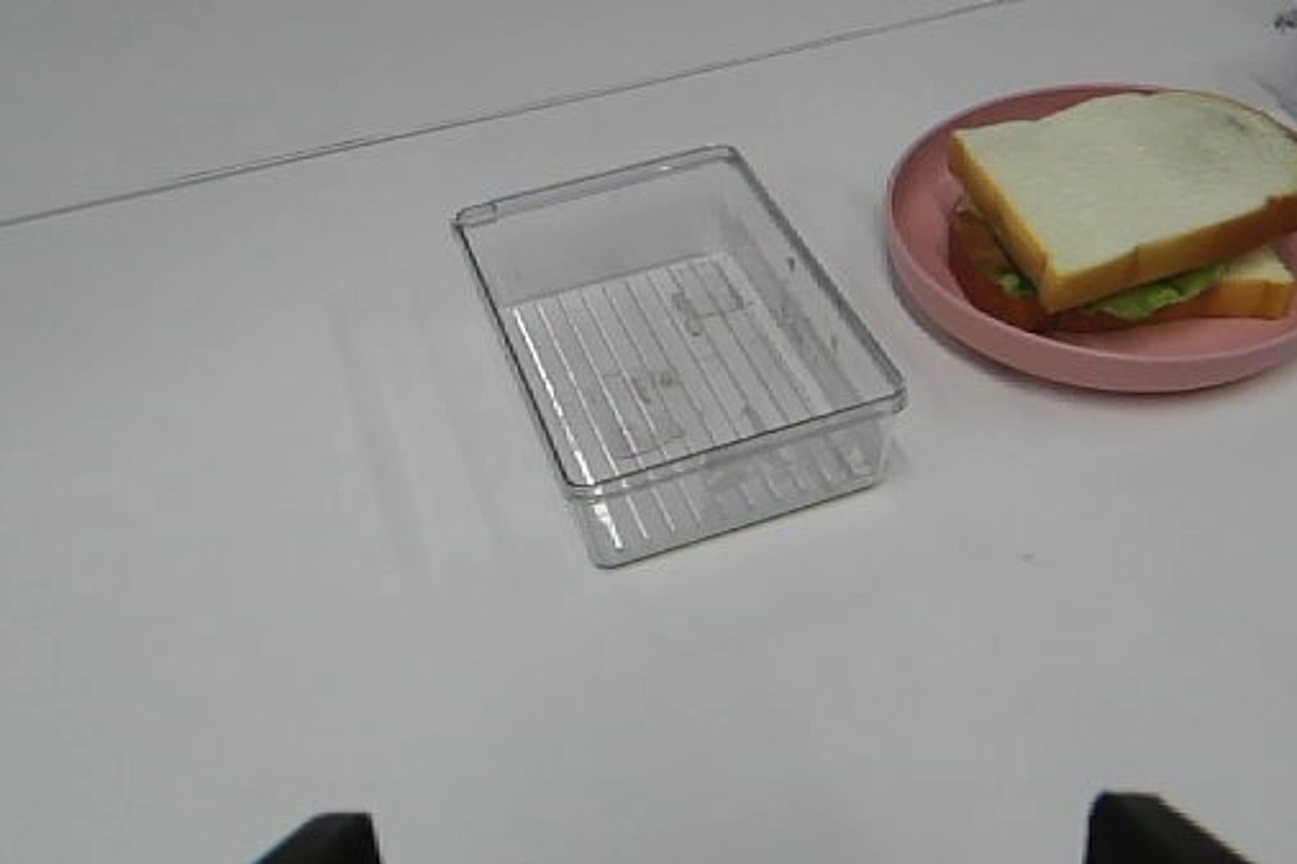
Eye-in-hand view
width of the bread slice located at 1113,193 in scene = 0.136 meters
distance between the bread slice located at 1113,193 and the plate located at 1170,357 = 0.078 meters
